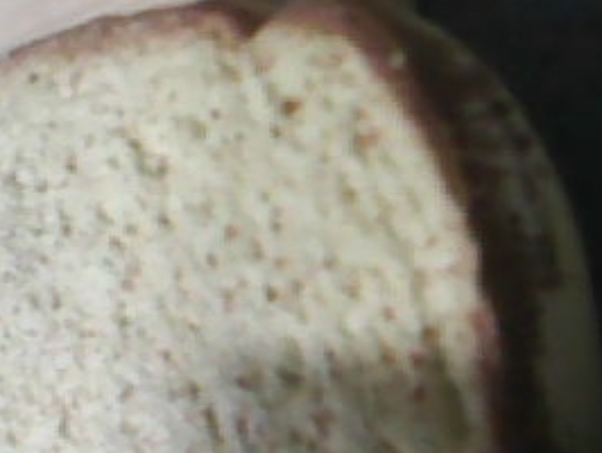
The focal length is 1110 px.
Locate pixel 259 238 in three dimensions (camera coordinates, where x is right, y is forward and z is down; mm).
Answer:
(-5, 133, 1)

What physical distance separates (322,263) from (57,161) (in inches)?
2.37

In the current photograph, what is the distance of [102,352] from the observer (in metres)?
0.161

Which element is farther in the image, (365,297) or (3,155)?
(3,155)

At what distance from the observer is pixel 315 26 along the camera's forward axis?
0.406ft

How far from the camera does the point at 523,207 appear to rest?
11.0cm

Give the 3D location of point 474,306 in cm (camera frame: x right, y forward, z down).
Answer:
(1.7, 10.9, 0.8)

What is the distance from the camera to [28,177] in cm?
17.6

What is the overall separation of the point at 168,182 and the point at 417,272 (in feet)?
0.147

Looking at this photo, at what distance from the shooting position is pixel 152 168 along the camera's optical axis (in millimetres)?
149

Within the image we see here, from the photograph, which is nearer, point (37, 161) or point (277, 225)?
point (277, 225)

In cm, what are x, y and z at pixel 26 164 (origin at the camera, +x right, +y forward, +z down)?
(-4.4, 17.7, -1.0)

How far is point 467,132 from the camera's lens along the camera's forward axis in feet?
0.365

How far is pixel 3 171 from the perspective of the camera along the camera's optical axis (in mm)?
182

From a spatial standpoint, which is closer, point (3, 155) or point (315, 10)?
point (315, 10)

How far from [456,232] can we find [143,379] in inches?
2.35

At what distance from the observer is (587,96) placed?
0.456 feet

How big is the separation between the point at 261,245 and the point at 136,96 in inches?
1.27

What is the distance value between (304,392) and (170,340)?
27mm

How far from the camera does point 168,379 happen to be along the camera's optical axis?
0.149m

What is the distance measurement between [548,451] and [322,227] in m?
0.035
